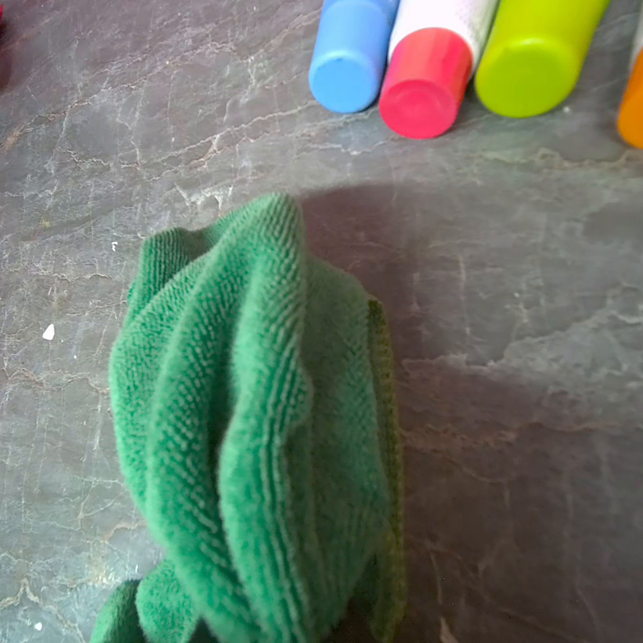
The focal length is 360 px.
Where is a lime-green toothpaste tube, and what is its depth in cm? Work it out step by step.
Location: (528, 72)
Edges: (490, 35), (582, 66)
Apparent size = √((582 - 490)² + (66 - 35)²) = 97 px
Real size ≈ 2.8 cm
Depth = focal length × real size / apparent size = 360 × 2.8 / 97 = 10.4 cm
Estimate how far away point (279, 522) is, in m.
0.06
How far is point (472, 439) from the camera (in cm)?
11.2
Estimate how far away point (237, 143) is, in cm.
18.0
